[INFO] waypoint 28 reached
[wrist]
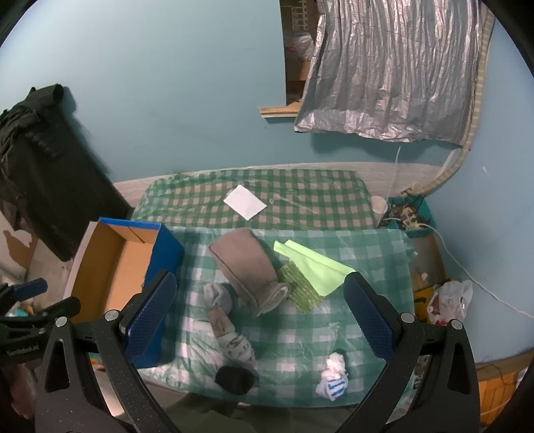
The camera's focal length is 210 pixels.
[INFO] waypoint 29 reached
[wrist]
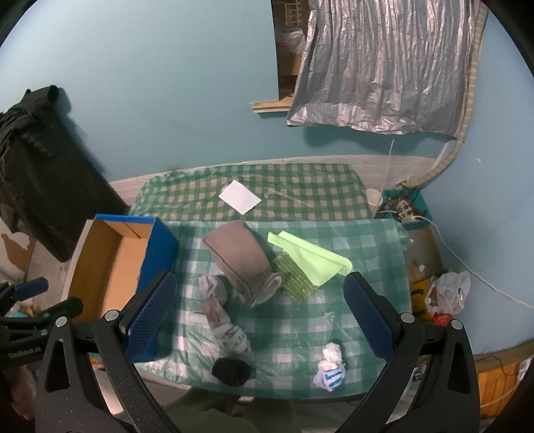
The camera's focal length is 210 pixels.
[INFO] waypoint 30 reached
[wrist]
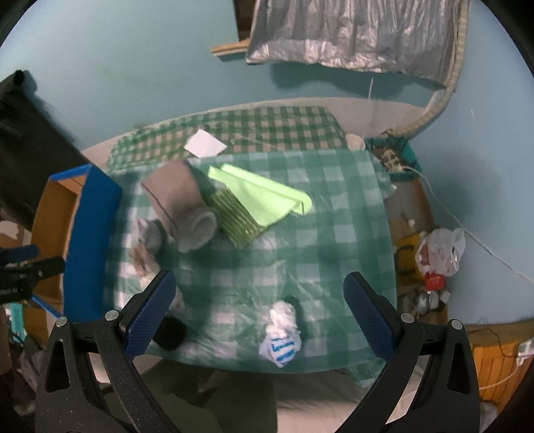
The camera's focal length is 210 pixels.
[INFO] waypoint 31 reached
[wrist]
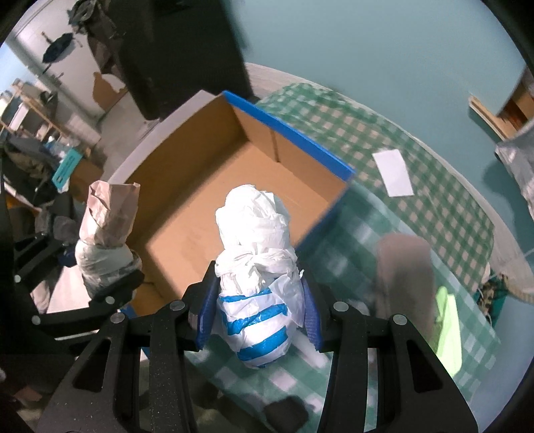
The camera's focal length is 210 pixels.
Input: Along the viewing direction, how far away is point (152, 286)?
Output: About 290 mm.
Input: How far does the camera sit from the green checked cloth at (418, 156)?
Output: 568 mm.
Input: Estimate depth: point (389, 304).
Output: Depth: 205 mm.
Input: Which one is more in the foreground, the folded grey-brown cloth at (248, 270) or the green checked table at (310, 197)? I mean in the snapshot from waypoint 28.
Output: Looks like the folded grey-brown cloth.
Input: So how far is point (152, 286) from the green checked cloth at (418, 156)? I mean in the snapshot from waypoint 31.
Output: Best guess: 874 mm.
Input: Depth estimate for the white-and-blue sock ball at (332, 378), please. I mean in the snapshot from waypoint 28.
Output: 252 mm.
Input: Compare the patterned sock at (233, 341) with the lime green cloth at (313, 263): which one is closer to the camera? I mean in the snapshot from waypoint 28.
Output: It looks like the patterned sock is nearer.
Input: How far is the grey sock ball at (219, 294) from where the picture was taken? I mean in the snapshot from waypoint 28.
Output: That's 366 mm.
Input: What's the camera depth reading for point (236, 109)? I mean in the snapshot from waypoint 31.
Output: Its depth is about 278 mm.
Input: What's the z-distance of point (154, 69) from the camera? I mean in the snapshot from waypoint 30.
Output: The camera is 583 mm from point (154, 69).
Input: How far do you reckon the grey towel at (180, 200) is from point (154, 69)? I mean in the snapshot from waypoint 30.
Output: It comes to 691 mm.
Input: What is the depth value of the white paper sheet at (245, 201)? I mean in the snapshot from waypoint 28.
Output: Estimated at 931 mm.
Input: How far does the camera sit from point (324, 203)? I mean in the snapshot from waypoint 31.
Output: Looks like 292 mm.
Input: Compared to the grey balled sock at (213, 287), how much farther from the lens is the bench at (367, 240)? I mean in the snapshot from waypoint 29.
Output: By about 65 mm.
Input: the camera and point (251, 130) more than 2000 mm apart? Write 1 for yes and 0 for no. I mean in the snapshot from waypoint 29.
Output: 0
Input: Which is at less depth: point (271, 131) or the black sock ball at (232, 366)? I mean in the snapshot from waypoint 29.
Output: the black sock ball at (232, 366)
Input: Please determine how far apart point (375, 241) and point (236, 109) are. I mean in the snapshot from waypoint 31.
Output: About 281 mm apart.
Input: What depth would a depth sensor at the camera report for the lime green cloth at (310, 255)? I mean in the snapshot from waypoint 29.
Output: That's 417 mm.
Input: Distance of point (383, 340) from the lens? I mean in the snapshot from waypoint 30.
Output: Approximately 60 mm.
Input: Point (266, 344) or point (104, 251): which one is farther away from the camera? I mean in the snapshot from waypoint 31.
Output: Point (104, 251), I'd say.
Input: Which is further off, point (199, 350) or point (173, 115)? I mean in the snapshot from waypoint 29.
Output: Point (173, 115) is the farther one.
